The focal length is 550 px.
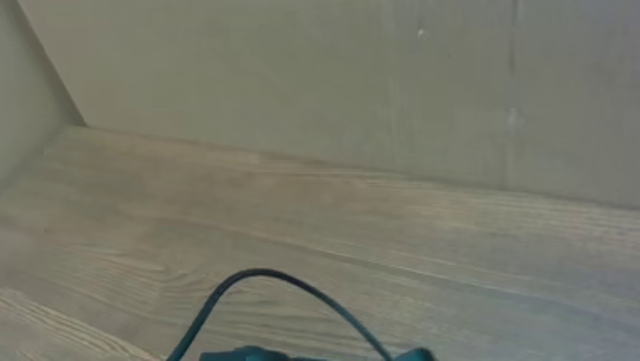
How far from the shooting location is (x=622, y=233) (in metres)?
0.66

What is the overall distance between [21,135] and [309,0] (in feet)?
2.27

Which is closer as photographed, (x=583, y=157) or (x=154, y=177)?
(x=583, y=157)

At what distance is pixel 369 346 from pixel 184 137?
0.54m

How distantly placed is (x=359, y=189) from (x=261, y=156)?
19.3 centimetres

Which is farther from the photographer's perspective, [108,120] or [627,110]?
[108,120]

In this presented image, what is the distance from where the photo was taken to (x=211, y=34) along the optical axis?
2.583ft

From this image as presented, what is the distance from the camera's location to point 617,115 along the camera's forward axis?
0.62 m

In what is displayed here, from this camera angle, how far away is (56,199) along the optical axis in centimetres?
94.1

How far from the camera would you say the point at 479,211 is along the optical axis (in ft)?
2.39

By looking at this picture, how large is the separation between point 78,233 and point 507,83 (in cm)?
67.2

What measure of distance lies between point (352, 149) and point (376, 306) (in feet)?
0.84

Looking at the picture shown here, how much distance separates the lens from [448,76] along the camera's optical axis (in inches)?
26.53

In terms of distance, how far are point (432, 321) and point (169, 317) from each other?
33.2 centimetres

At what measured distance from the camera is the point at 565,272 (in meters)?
0.64

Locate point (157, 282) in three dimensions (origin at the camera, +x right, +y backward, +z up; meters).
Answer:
(-0.230, -0.746, -0.144)

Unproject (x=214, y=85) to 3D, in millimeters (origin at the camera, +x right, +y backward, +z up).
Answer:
(-166, -855, 148)

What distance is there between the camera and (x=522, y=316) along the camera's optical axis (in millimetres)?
608

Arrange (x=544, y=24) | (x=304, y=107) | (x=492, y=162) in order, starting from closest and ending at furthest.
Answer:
(x=544, y=24)
(x=492, y=162)
(x=304, y=107)

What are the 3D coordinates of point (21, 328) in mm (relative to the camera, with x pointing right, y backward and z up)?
(-431, -730, -212)

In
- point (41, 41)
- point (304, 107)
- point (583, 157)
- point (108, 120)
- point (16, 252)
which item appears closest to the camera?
point (583, 157)

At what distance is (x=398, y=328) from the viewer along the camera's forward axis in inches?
24.56

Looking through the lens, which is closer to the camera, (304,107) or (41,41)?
(304,107)
